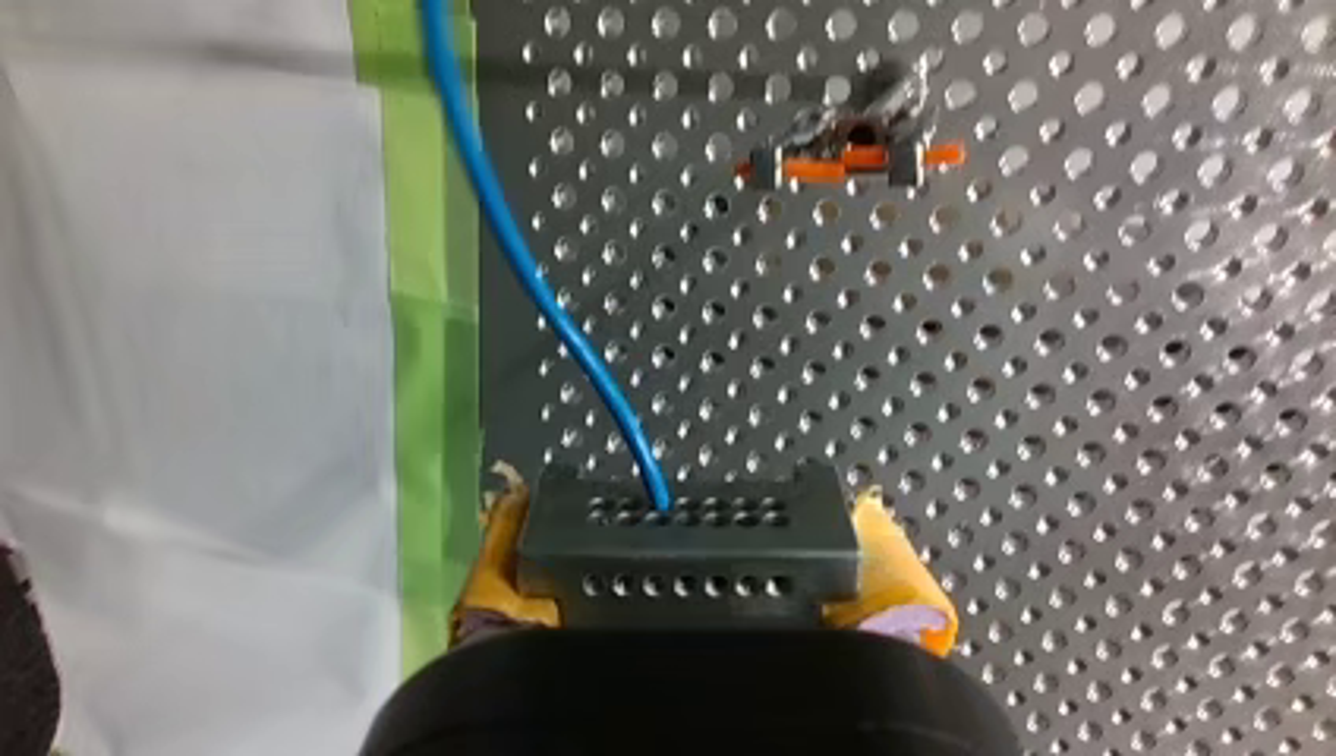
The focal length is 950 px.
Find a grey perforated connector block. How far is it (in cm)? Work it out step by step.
Pixel: (688, 533)
Edge pixels: (521, 544), (855, 544)
Span in pixels = 855 - 521 = 334 px
True span ≈ 4.0 cm
Distance from the camera = focal length * true span / span in pixels = 950 * 4.0 / 334 = 11.4 cm
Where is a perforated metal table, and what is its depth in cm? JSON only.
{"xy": [1104, 392], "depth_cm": 33.7}
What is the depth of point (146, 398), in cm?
48.0
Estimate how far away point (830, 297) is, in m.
0.349
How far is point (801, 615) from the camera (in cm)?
11.4
